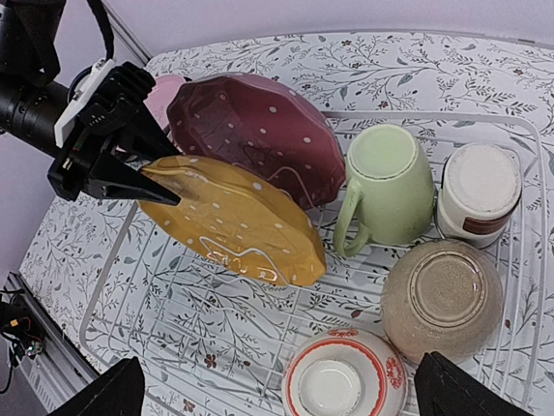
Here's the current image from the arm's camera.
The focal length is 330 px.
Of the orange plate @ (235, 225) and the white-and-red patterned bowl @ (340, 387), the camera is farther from the orange plate.
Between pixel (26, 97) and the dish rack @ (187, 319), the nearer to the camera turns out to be pixel (26, 97).
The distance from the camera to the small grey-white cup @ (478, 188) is 215 mm.
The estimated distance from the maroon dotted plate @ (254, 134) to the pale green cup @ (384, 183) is 144 mm.
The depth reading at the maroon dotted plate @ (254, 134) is 321 mm.
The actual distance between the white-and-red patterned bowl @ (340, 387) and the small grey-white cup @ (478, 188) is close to 178 mm.
